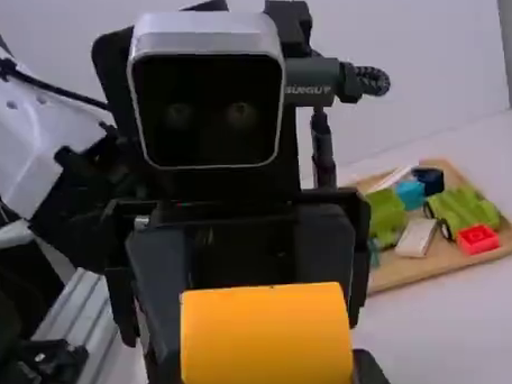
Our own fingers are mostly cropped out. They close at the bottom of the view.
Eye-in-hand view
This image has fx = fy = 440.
the block at [267, 357] depth (from camera)	8.0 cm
TCP correction for the block at [267, 357]	0.1 cm to the left, 1.4 cm up
